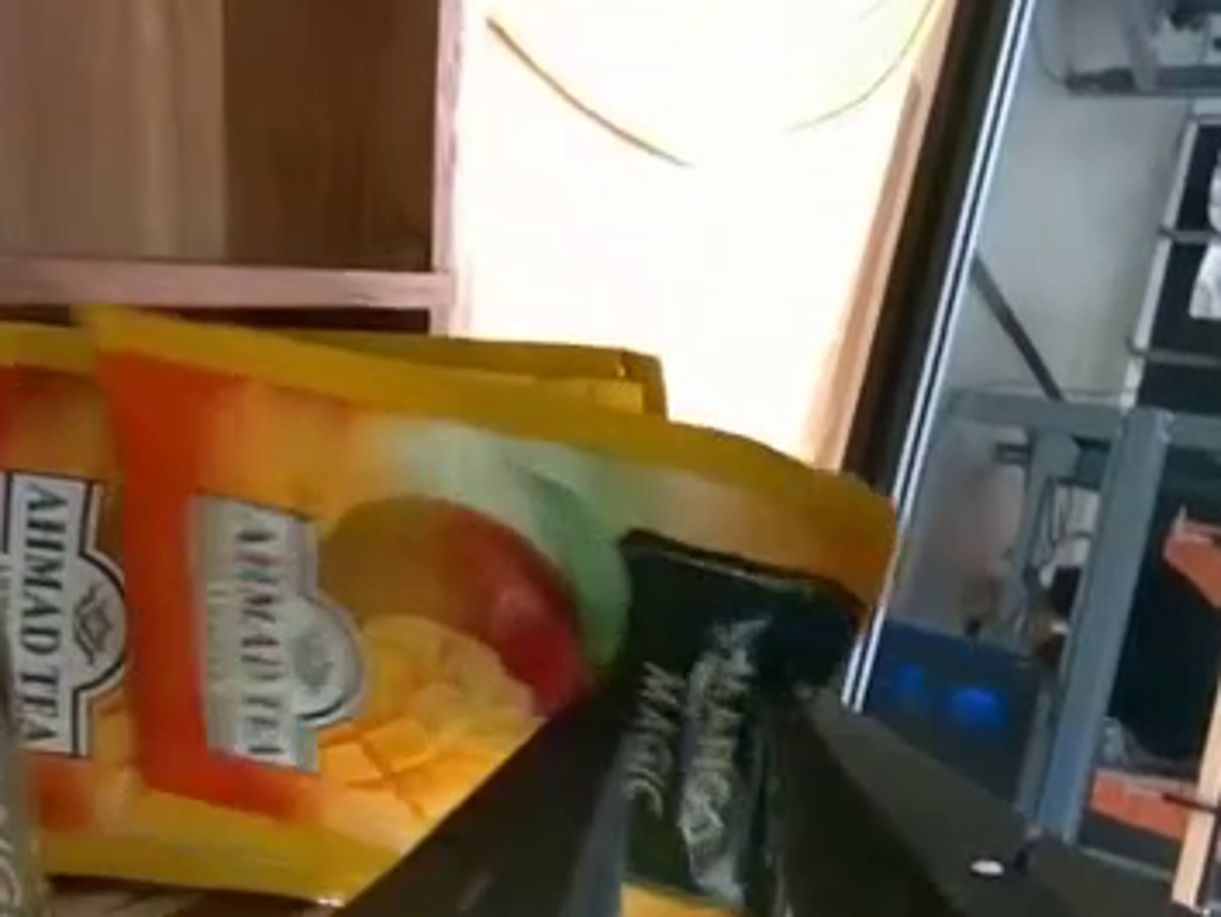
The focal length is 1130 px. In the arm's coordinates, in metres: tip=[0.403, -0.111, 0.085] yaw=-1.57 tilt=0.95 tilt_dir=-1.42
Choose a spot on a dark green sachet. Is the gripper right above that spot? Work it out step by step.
Dark green sachet: at (701, 746)
Spot straight below the gripper: (176, 603)
Offset right in the picture ≈ -0.007 m, after correcting for the viewing angle (in raw pixels, the point is right of the landing spot)
Offset up in the picture ≈ 0.003 m
Picture right, in the arm's axes = (cos(yaw), sin(yaw)) = (cos(-1.57), sin(-1.57)) = (0.001, -1.000)
Picture up, in the arm's axes = (-sin(yaw), cos(yaw)) = (1.000, 0.001)
Move = offset right * picture right + offset up * picture up = -0.007 * (0.001, -1.000) + 0.003 * (1.000, 0.001) = (0.003, 0.007) m
Goal = tip + move = (0.403, -0.111) + (0.003, 0.007) = (0.406, -0.104) m
Length of the move = sqrt(0.003^2 + 0.007^2) = 0.008 m
Lined up (within 0.02 m)? 0.008 < 0.02, so yes
